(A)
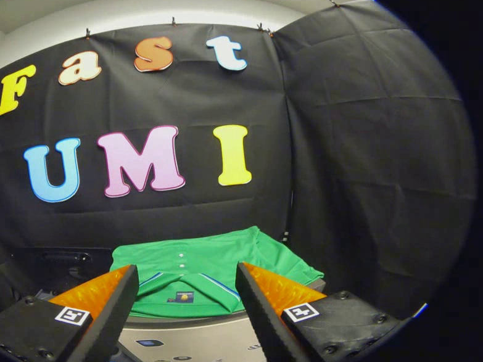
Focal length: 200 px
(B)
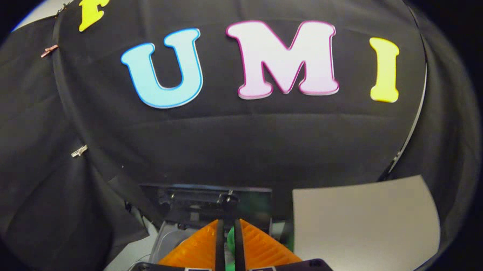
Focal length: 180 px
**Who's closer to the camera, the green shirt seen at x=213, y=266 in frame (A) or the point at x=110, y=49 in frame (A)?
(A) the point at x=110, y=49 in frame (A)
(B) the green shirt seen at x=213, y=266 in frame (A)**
B

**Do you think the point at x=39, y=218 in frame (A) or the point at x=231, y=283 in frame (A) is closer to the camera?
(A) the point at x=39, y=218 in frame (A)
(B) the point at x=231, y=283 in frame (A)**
B

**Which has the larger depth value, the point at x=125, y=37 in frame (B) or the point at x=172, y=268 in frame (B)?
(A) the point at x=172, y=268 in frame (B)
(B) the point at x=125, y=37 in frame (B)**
B

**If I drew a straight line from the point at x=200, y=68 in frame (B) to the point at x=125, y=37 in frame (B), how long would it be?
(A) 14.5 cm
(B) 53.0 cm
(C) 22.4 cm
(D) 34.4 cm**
D

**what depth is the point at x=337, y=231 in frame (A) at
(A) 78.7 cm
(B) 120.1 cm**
A

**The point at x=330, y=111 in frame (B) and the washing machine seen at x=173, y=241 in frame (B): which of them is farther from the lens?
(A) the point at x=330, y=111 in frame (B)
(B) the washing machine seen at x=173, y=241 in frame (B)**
A

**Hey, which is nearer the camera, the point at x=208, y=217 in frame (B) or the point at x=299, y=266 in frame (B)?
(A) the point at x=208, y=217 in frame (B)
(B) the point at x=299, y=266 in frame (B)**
B

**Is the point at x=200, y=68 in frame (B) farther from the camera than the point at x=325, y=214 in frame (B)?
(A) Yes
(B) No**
A

